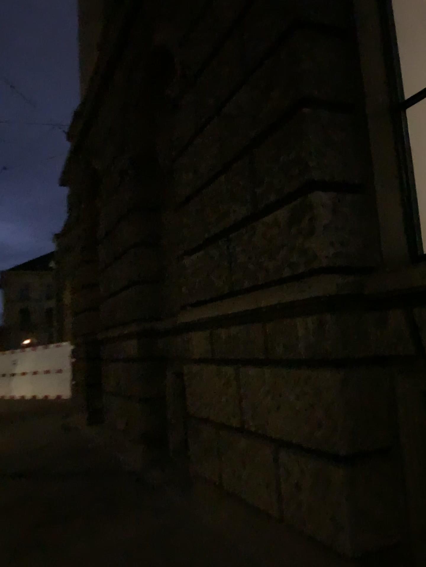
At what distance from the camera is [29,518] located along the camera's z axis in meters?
4.29

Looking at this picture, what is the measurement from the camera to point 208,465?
4082mm

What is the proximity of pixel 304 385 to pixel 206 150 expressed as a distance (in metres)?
2.21

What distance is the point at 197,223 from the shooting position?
421 centimetres

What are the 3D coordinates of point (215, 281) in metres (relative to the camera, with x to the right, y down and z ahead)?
(0.03, 0.03, 3.90)

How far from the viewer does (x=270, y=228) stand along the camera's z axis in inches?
124

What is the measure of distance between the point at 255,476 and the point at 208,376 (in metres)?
0.96

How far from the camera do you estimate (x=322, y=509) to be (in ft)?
8.61

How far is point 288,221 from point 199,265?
1344 mm

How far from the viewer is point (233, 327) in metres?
3.55

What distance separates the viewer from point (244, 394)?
3475 millimetres

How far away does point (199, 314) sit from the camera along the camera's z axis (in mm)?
4113

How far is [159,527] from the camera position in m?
3.93

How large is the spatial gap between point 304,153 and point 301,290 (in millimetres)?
834

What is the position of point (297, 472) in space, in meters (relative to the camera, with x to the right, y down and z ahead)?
(0.52, 1.18, 2.88)

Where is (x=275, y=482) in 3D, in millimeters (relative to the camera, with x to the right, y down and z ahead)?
(410, 1339, 3088)
